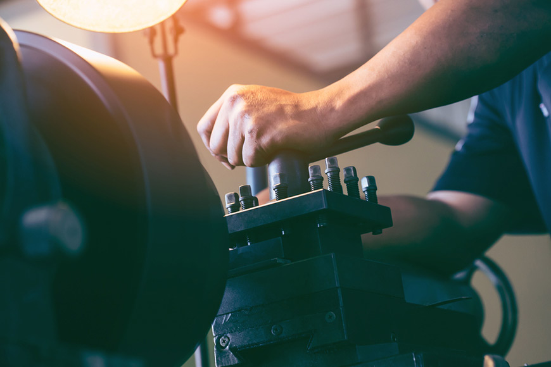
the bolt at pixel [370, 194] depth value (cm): 80
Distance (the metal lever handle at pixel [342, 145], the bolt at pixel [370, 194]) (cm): 6
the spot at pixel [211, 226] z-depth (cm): 67
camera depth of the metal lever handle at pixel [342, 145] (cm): 81
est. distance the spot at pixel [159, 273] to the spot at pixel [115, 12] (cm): 45
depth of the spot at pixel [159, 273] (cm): 62
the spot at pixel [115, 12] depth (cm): 97
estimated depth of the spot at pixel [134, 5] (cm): 99
